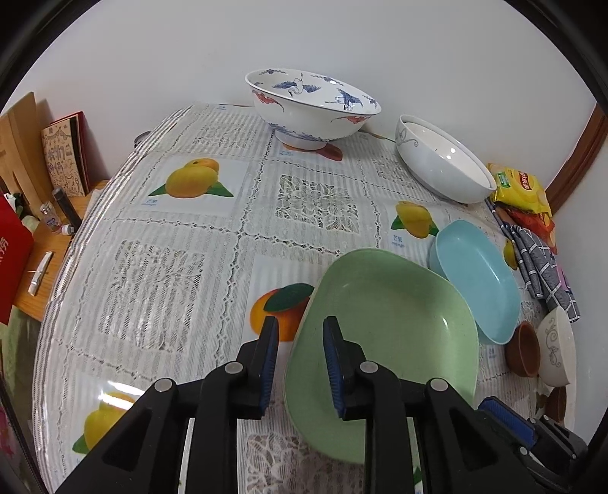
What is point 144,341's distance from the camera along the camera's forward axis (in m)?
0.127

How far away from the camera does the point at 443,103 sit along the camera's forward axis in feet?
0.990

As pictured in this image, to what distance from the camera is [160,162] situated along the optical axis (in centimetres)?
21.8

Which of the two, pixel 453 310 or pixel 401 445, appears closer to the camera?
pixel 401 445

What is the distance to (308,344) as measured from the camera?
127 millimetres

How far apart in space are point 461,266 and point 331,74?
352 millimetres

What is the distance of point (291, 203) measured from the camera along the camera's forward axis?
8.63 inches

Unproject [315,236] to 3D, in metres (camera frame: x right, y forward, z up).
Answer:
(0.014, 0.202, 0.024)

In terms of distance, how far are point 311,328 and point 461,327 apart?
12.7 cm

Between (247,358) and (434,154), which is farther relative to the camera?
(434,154)

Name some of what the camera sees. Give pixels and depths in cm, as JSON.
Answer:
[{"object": "light blue plate", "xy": [479, 281], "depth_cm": 22.1}, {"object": "large white bowl", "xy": [441, 163], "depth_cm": 24.2}, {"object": "green plate", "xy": [388, 327], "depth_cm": 15.9}, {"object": "blue-and-white patterned bowl", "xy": [312, 106], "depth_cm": 19.4}]

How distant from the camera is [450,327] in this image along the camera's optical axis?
159 millimetres

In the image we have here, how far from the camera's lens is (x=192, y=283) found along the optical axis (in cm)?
15.8

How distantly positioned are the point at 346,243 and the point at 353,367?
141 millimetres

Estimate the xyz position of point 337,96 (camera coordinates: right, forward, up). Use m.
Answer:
(0.059, 0.296, 0.265)

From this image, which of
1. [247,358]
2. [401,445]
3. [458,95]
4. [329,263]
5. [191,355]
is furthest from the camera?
[458,95]

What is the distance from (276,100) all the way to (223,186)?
0.352ft

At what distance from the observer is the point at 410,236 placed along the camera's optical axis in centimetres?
23.2
